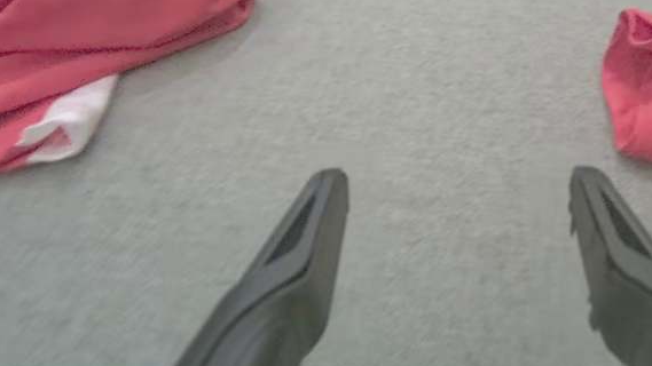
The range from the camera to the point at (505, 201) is 18.3 centimeters.
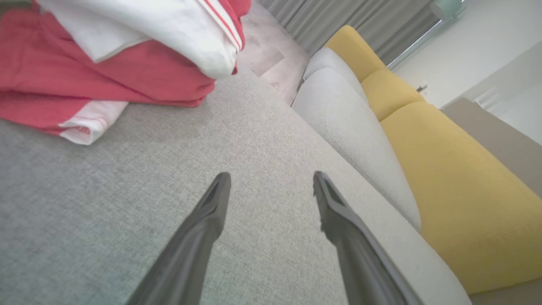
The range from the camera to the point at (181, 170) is 15.6 centimeters.
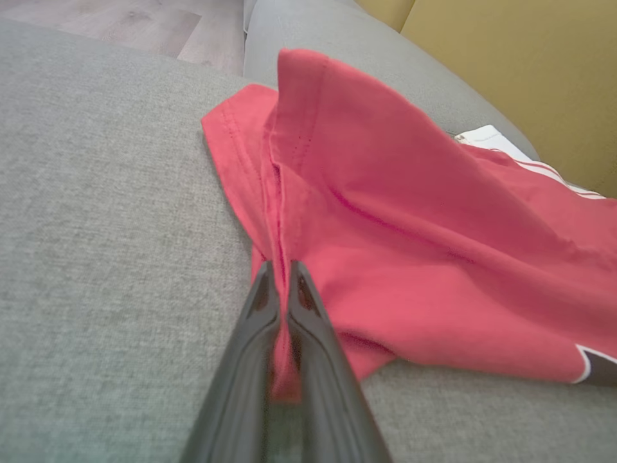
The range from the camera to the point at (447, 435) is 9.8 centimeters.
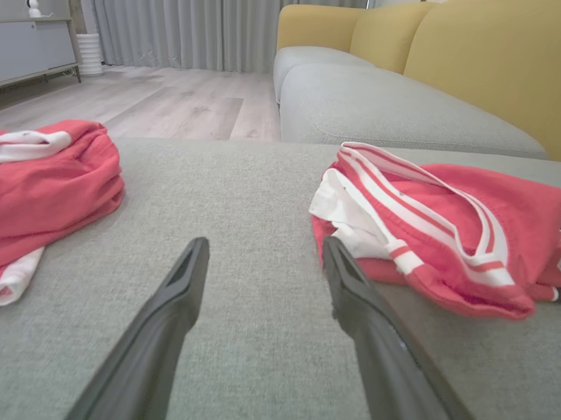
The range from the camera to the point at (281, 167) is 33.0 centimeters.
